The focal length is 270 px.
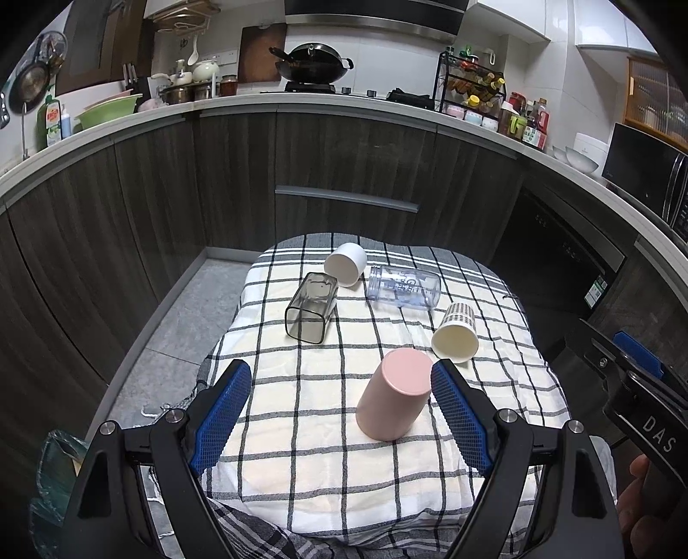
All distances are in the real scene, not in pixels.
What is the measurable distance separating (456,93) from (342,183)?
0.909m

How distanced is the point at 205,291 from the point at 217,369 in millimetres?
917

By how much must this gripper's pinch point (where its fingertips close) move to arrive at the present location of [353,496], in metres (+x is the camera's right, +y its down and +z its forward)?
(0.013, 0.186, 0.091)

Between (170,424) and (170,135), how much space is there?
3.515 ft

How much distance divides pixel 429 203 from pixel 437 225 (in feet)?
0.350

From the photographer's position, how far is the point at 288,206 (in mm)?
1054

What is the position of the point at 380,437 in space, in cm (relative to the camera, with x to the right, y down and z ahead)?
(4.5, 17.1, 27.2)

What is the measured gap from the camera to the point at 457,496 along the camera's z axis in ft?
0.716

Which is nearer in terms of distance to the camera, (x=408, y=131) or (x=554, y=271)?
(x=554, y=271)

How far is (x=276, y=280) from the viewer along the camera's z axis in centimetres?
48.0

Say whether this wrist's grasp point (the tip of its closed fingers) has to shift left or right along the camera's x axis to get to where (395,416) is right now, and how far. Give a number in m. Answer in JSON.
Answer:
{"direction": "right", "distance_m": 0.055}

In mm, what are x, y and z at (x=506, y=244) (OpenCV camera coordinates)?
(700, -201, 952)

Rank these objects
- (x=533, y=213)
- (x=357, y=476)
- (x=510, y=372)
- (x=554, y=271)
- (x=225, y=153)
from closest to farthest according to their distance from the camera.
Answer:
(x=357, y=476)
(x=510, y=372)
(x=554, y=271)
(x=533, y=213)
(x=225, y=153)

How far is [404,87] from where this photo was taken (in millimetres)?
1096

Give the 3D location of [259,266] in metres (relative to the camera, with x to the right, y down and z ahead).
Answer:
(-0.164, -0.049, 0.507)

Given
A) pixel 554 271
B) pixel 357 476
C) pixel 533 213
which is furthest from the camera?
pixel 533 213

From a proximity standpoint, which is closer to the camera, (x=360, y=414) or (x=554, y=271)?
(x=360, y=414)

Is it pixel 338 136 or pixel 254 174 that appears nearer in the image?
pixel 338 136

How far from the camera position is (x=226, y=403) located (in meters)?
0.083

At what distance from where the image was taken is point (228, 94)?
1.054m

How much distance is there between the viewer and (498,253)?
101.2 cm

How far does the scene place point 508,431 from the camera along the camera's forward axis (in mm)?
61

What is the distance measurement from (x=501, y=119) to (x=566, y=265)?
33.53 inches

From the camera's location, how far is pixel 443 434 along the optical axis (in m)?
0.285

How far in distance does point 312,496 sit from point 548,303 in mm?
841

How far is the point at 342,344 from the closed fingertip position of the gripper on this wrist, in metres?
0.262

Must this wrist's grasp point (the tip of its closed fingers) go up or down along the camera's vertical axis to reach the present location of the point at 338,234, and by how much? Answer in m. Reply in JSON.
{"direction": "up", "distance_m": 0.174}
